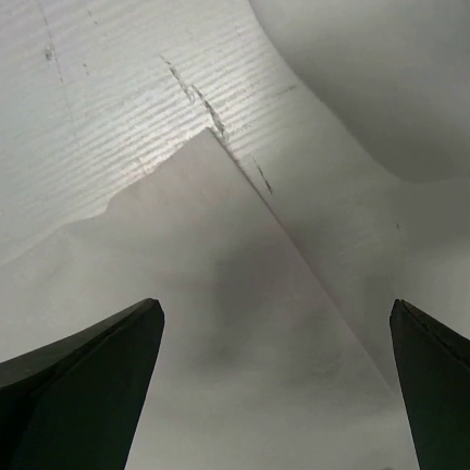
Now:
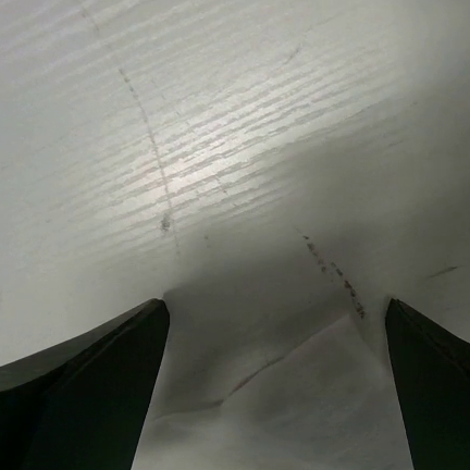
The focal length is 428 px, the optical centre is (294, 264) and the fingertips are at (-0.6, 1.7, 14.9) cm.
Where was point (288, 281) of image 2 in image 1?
[157, 102]
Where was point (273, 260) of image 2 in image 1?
[143, 83]
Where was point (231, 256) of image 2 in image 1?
[107, 79]
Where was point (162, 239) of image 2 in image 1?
[47, 67]
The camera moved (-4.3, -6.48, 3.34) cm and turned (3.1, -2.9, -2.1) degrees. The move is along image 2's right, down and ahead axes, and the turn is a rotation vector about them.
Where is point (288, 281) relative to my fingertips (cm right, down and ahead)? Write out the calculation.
In image 1: (157, 102)
Lens distortion: small
Corrected for the turn = (157, 102) rotated by (-3.1, 2.9, 2.1) degrees = (188, 126)
Disparity in y = 126 − 281 = -155 px
Pixels from centre = 126 − 264 = -138 px
Depth = (focal length × move down − pixels from centre × move ahead) / disparity = (428 × (-6.48) − (-138) × 3.34) / (-155) = (-2773.44 − (-460.92)) / (-155) = -2312.52 / (-155) = 14.9 cm
Right of the camera = (x − centre x) × depth / focal length = (288 − 294) × 14.9 / 428 = -0.2 cm
Down from the camera = (y − centre y) × depth / focal length = (281 − 264) × 14.9 / 428 = 0.6 cm
From the fingertips = (right, down, depth) − fingertips = (-0.2, 0.6, 14.9) − (-0.6, 1.7, 14.9) = (0.4, -1.1, 0.0) cm
Between the fingers? maybe
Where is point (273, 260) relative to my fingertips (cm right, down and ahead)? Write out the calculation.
In image 1: (143, 83)
Lens distortion: small
Corrected for the turn = (143, 83) rotated by (-3.1, 2.9, 2.1) degrees = (176, 108)
Disparity in y = 108 − 260 = -152 px
Pixels from centre = 108 − 264 = -156 px
Depth = (focal length × move down − pixels from centre × move ahead) / disparity = (428 × (-6.48) − (-156) × 3.34) / (-152) = (-2773.44 − (-521.04)) / (-152) = -2252.4 / (-152) = 14.8 cm
Right of the camera = (x − centre x) × depth / focal length = (273 − 294) × 14.8 / 428 = -0.7 cm
Down from the camera = (y − centre y) × depth / focal length = (260 − 264) × 14.8 / 428 = -0.1 cm
From the fingertips = (right, down, depth) − fingertips = (-0.7, -0.1, 14.8) − (-0.6, 1.7, 14.9) = (-0.1, -1.8, -0.1) cm
Between the fingers? maybe
